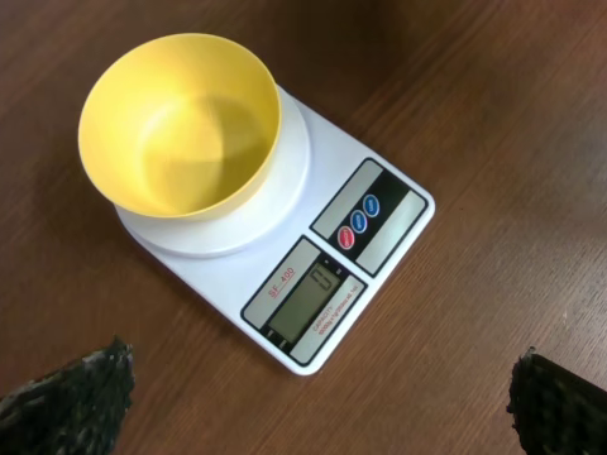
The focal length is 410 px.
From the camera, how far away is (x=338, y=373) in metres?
0.27

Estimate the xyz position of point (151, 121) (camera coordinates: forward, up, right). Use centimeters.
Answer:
(29.0, 7.3, -10.5)

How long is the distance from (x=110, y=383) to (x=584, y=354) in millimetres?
292

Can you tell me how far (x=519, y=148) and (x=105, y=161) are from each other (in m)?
0.29

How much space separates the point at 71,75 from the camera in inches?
14.44

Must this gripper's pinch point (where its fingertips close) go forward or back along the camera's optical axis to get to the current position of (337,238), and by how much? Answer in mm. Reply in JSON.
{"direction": "forward", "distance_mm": 185}

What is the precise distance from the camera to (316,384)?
0.27 meters

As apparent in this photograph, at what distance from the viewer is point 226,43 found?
0.26 meters

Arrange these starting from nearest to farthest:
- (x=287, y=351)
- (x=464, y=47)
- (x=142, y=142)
(x=287, y=351)
(x=142, y=142)
(x=464, y=47)

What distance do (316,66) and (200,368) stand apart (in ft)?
0.83

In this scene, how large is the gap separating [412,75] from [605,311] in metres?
0.23

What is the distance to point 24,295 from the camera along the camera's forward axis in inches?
12.28

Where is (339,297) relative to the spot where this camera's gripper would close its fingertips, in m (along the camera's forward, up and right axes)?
(0.176, -0.012, 0.019)

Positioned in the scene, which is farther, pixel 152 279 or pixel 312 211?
pixel 152 279

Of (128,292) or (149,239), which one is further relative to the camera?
(128,292)

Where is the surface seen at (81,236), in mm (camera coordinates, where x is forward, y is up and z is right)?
(321, -7, -168)

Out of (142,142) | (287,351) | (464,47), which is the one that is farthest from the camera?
(464,47)

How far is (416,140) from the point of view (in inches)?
12.45

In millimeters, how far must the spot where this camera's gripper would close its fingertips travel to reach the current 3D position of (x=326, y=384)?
191

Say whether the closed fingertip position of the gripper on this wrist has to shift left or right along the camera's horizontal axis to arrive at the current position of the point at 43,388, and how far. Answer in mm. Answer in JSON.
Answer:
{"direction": "left", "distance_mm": 50}

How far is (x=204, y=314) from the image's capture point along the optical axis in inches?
11.58

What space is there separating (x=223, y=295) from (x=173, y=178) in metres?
0.08

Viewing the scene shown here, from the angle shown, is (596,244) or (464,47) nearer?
(596,244)

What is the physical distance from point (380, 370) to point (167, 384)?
0.472ft

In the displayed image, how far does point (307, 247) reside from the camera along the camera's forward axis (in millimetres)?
278

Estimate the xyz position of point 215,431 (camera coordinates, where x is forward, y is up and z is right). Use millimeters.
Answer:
(271, -134, -57)

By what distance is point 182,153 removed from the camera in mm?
285
